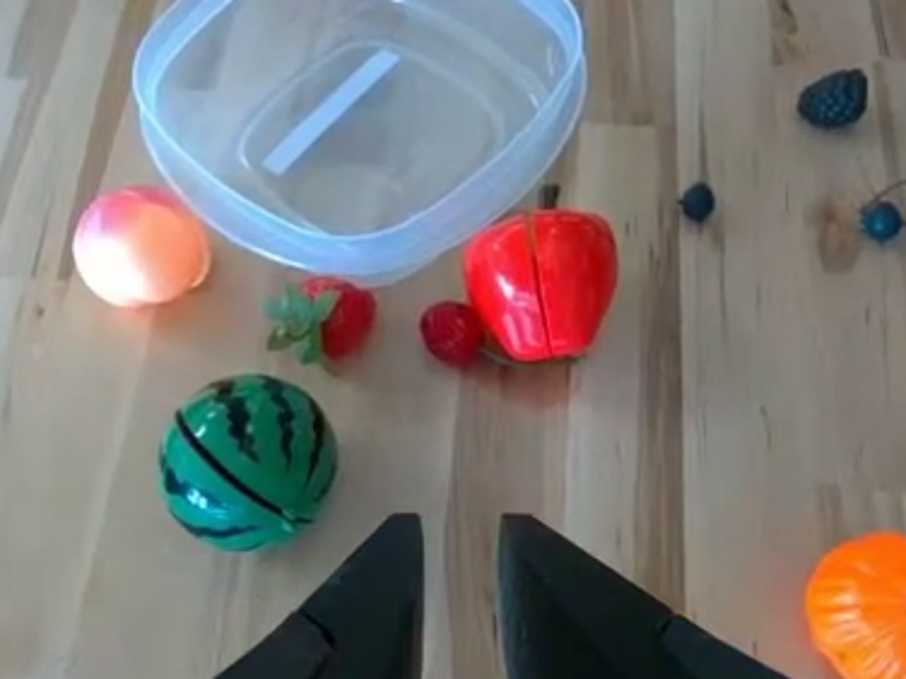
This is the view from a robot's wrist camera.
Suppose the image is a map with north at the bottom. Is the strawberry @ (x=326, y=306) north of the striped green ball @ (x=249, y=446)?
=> no
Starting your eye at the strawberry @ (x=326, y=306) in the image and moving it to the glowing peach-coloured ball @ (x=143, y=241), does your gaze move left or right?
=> left
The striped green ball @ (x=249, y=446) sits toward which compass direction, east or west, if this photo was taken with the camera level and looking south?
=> east
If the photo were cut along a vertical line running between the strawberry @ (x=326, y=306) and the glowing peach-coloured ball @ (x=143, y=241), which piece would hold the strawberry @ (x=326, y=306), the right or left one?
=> right
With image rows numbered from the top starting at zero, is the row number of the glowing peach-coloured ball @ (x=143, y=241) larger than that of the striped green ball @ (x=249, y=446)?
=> no
